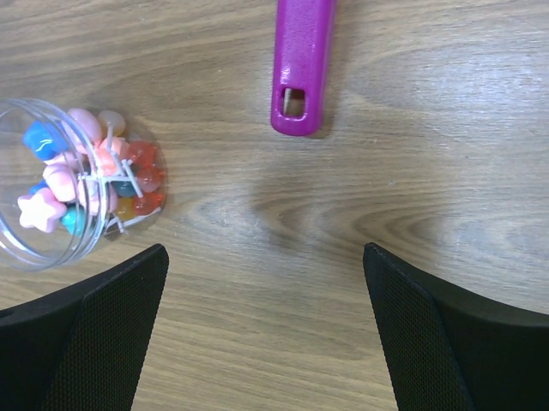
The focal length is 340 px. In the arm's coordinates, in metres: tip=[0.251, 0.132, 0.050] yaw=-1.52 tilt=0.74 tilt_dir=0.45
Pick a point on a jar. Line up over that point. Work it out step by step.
Jar: pixel (51, 196)
Going straight down, the gripper lands at: (289, 230)
Offset right in the image ≈ -0.125 m
Offset up in the image ≈ 0.019 m
Image right, in the arm's axes = (cos(yaw), sin(yaw)) = (cos(-1.52), sin(-1.52)) = (0.051, -0.999)
Image up, in the arm's axes = (-sin(yaw), cos(yaw)) = (0.999, 0.051)
Move = offset right × image right + offset up × image up = -0.125 × (0.051, -0.999) + 0.019 × (0.999, 0.051) = (0.013, 0.126) m
New position = tip + move = (0.251, 0.132) + (0.013, 0.126) = (0.264, 0.258) m
Length of the move = √(0.013² + 0.126²) = 0.127 m
Lined up to begin with (within 0.02 m)? 0.127 ≥ 0.02, so no
